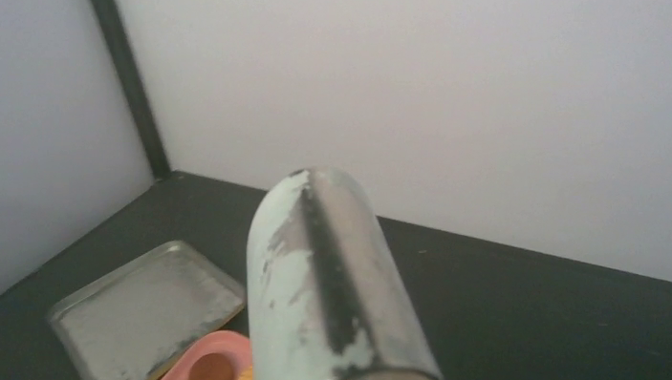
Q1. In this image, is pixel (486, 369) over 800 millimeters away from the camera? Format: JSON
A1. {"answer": false}

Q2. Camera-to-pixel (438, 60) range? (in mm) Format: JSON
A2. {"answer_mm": 485}

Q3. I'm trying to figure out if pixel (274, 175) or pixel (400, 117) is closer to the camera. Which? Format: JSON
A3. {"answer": "pixel (400, 117)"}

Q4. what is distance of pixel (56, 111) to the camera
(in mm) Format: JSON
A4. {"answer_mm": 620}

